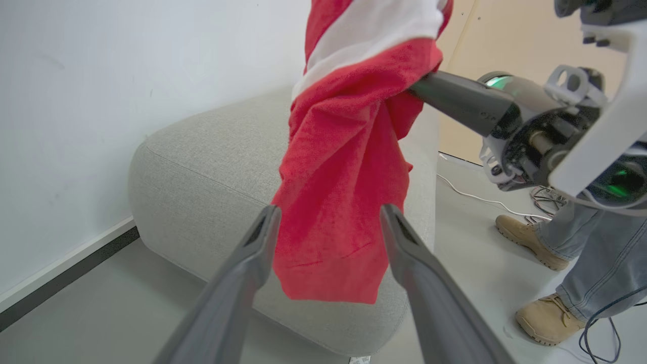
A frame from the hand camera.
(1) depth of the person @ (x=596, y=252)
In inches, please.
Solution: 22.4 in.
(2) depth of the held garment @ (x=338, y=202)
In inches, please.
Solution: 6.3 in.
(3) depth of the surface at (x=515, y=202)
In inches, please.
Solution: 44.8 in.
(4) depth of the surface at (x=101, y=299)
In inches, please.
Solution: 19.5 in.
